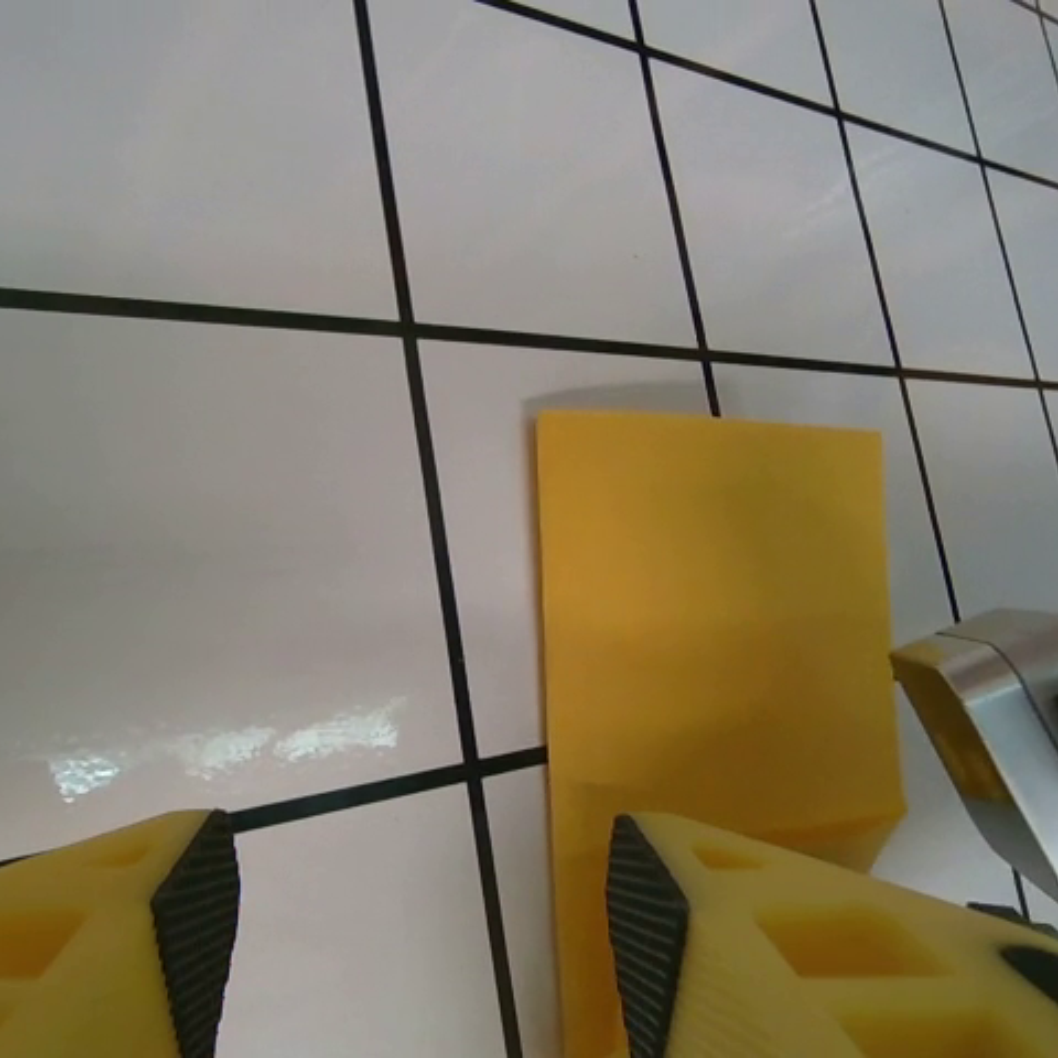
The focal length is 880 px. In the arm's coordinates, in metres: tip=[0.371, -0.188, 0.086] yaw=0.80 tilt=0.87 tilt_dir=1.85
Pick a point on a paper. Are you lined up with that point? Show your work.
Paper: at (710, 640)
Where the gripper would land if lowered straight down: (203, 818)
Gap right in the picture ≈ 0.133 m
Gap up in the picture ≈ 0.043 m
Picture right, in the arm's axes = (cos(yaw), sin(yaw)) = (cos(0.80), sin(0.80)) = (0.697, 0.717)
Picture up, in the arm's axes = (-sin(yaw), cos(yaw)) = (-0.717, 0.697)
Move = gap right · picture right + gap up · picture up = 0.133 · (0.697, 0.717) + 0.043 · (-0.717, 0.697) = (0.062, 0.125) m
Goal = tip + move = (0.371, -0.188) + (0.062, 0.125) = (0.433, -0.063) m
Length of the move = √(0.062² + 0.125²) = 0.140 m
Lined up (within 0.02 m)? 0.140 ≥ 0.02, so no
